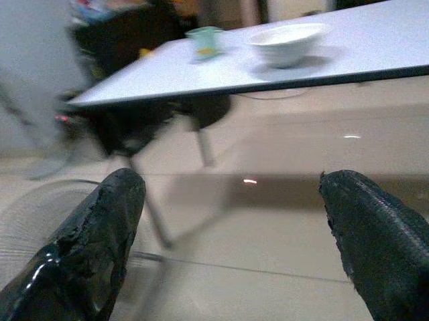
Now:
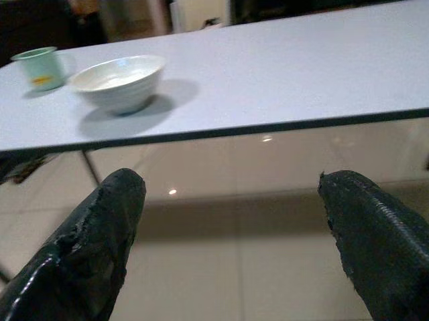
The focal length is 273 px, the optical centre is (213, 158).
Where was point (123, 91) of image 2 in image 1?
[293, 45]
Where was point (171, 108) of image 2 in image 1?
[327, 61]
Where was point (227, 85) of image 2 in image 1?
[372, 46]
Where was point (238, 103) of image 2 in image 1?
[390, 55]
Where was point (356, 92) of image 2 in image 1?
out of view
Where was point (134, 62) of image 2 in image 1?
[289, 29]
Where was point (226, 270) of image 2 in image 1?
[327, 236]
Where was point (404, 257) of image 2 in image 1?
on the gripper
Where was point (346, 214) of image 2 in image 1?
on the gripper
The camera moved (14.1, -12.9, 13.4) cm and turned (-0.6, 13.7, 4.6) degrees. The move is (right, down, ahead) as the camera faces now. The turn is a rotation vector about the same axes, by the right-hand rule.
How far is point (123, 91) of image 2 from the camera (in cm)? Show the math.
Same point in image 1: (293, 45)
Lens distortion: small
Corrected for the turn = (293, 45) rotated by (0.6, -13.7, -4.6) degrees = (217, 42)
Shift in x = 217 - 123 = 94 px
Pixels from centre = 217 - 213 = 4 px
Depth = (focal length · move right - pixels from centre · move ahead) / shift = (273 · 14.1 - 4 · 13.4) / 94 = (3849.3 - 53.6) / 94 = 3795.7 / 94 = 40.4 cm
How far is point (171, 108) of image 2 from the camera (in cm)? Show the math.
Same point in image 1: (327, 61)
Lens distortion: small
Corrected for the turn = (327, 61) rotated by (0.6, -13.7, -4.6) degrees = (249, 58)
Shift in x = 249 - 171 = 78 px
Pixels from centre = 249 - 213 = 36 px
Depth = (focal length · move right - pixels from centre · move ahead) / shift = (273 · 14.1 - 36 · 13.4) / 78 = (3849.3 - 482.4) / 78 = 3366.9 / 78 = 43.2 cm
